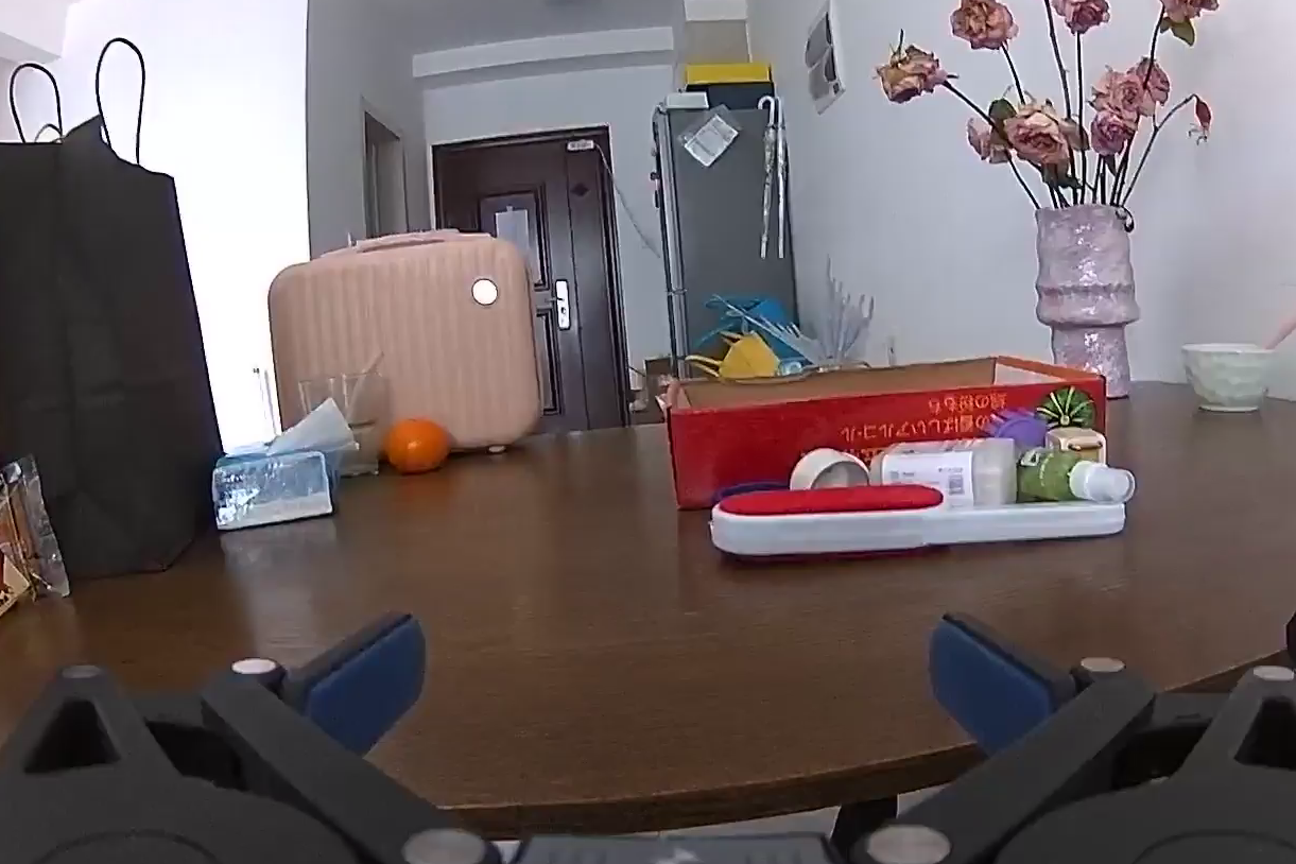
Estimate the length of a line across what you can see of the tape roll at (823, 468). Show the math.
Real size: about 4.4 cm
Opposite edges: (793, 471), (865, 465)
Size in pixels = sqrt((865 - 793)^2 + (471 - 465)^2) = 72 px
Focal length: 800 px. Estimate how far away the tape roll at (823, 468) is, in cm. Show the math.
Distance = focal length * real size / size in pixels = 800 * 4.4 / 72 = 48.9 cm
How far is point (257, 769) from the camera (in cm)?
7.0
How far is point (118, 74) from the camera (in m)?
2.593
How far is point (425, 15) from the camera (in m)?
3.871
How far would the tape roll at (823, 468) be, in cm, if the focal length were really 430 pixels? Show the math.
Distance = focal length * real size / size in pixels = 430 * 4.4 / 72 = 26.3 cm
